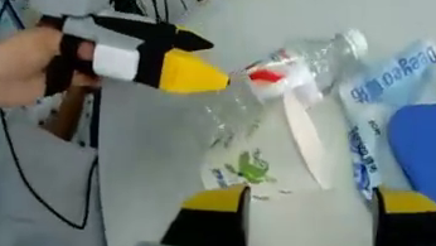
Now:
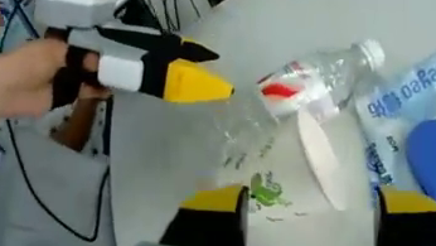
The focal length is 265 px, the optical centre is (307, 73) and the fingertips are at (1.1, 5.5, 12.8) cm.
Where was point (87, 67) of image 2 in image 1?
[82, 56]
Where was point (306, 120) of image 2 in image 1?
[292, 105]
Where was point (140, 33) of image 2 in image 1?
[136, 21]
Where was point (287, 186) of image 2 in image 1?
[274, 164]
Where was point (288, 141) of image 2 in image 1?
[274, 122]
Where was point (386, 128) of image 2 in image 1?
[368, 112]
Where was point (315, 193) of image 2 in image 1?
[302, 172]
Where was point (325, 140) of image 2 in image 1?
[310, 124]
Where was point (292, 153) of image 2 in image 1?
[279, 133]
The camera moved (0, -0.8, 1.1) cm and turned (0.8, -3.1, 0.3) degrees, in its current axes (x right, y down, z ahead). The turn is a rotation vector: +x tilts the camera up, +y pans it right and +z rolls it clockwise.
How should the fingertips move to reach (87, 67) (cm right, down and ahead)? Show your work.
Match in image 1: (82, 56)
Lens distortion: too large to triangulate
Estimated depth ≈ 13.9 cm
Right of the camera ≈ -15.5 cm
Down from the camera ≈ -0.4 cm
From the fingertips = (right, down, depth) - fingertips = (-15.5, -0.4, 13.9) - (1.1, 5.5, 12.8) = (-16.6, -5.9, 1.1) cm
Between the fingers? no
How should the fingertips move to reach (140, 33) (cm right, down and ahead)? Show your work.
Match in image 1: (136, 21)
Lens distortion: too large to triangulate
Estimated depth ≈ 21.6 cm
Right of the camera ≈ -16.0 cm
Down from the camera ≈ -3.8 cm
From the fingertips = (right, down, depth) - fingertips = (-16.0, -3.8, 21.6) - (1.1, 5.5, 12.8) = (-17.1, -9.3, 8.8) cm
Between the fingers? no
